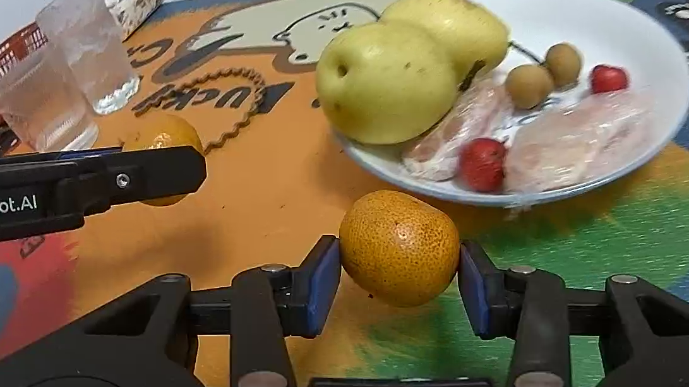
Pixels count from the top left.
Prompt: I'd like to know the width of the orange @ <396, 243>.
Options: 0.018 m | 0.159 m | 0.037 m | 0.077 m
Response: 0.037 m

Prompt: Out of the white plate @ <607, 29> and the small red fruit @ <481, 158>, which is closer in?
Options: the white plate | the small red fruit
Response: the small red fruit

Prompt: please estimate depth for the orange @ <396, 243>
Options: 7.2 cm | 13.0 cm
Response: 13.0 cm

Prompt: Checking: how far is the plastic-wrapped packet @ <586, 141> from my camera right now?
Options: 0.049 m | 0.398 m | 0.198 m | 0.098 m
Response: 0.198 m

